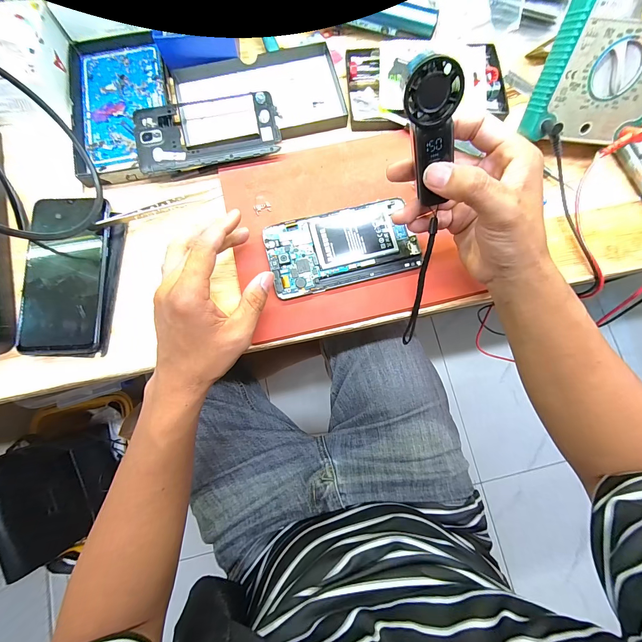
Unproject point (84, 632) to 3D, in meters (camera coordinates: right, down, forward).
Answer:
(-0.183, 0.240, 0.228)

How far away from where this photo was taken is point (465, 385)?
0.99 metres

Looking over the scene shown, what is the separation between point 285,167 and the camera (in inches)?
12.40

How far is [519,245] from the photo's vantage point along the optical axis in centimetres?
20.8

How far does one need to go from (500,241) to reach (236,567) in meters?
0.50

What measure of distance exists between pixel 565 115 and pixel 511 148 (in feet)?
0.53

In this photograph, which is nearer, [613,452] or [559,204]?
[613,452]

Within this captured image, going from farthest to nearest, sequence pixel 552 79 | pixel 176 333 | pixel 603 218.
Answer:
pixel 603 218 > pixel 552 79 > pixel 176 333

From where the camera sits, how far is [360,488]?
1.231ft

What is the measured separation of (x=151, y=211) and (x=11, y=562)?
33.95 inches

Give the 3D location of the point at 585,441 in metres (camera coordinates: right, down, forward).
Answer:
(0.239, 0.108, 0.267)

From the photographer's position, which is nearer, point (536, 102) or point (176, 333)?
point (176, 333)

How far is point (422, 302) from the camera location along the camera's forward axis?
29.3 centimetres

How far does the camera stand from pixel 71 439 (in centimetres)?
77.1

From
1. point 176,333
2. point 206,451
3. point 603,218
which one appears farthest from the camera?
point 206,451

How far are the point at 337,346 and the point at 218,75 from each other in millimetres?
362

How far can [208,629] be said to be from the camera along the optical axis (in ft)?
0.95

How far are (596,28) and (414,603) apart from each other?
49.6 centimetres

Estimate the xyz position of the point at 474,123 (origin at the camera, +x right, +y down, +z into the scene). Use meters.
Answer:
(0.114, -0.146, 0.219)

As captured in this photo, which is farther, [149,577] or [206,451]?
[206,451]

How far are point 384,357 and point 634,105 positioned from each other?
1.176 feet

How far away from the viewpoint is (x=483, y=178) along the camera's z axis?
18.7 centimetres

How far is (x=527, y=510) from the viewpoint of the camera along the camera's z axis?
91.8 cm
